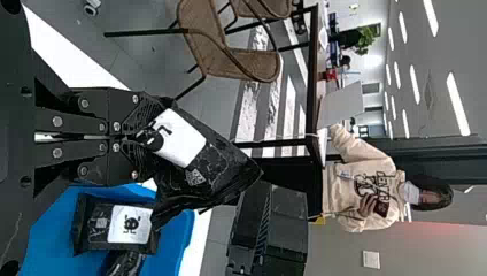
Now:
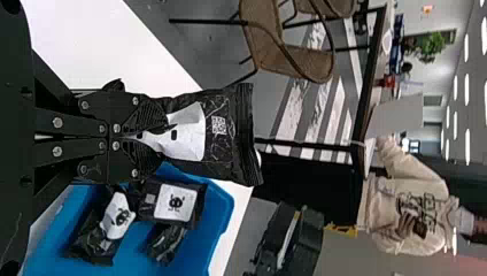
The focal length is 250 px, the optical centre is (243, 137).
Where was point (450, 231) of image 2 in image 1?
[401, 202]
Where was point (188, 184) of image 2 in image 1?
[142, 204]
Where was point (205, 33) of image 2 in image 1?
[146, 45]
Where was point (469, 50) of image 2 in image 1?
[393, 40]
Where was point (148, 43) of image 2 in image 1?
[72, 56]
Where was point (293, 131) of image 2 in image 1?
[251, 133]
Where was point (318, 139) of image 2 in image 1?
[277, 137]
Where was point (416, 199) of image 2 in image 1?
[370, 178]
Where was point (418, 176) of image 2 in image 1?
[369, 157]
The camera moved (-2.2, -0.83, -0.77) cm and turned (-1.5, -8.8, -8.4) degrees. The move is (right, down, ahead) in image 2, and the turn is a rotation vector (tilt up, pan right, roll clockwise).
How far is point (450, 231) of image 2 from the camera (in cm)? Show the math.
Same point in image 1: (401, 202)
Lens distortion: small
Corrected for the turn = (401, 202) rotated by (1.5, 8.8, 8.4) degrees = (447, 230)
Shift in x = 447 - 450 = -3 px, too small to triangulate
Estimated depth ≈ 129.1 cm
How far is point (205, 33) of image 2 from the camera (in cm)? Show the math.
Same point in image 1: (146, 45)
Lens distortion: small
Corrected for the turn = (146, 45) rotated by (1.5, 8.8, 8.4) degrees = (201, 31)
Shift in x = 201 - 205 = -4 px, too small to triangulate
Estimated depth ≈ 160.7 cm
